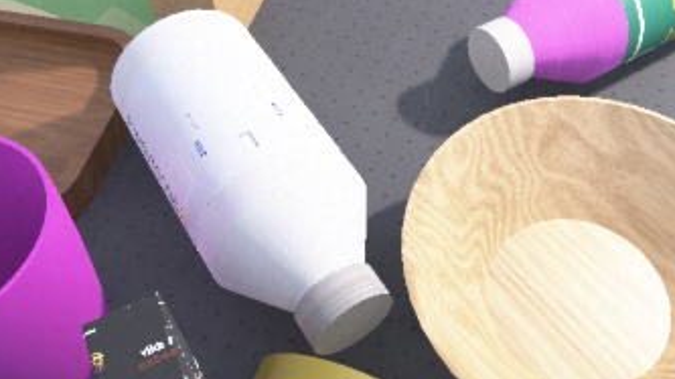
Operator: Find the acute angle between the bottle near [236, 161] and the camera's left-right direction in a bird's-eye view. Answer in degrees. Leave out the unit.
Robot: 58
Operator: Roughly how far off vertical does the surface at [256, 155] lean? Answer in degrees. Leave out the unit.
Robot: 86
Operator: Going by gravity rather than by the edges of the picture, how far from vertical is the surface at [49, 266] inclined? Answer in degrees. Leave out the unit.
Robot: 2
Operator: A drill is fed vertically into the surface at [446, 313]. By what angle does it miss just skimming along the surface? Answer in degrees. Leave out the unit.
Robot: 40
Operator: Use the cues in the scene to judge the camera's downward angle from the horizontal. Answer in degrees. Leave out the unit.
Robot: 57
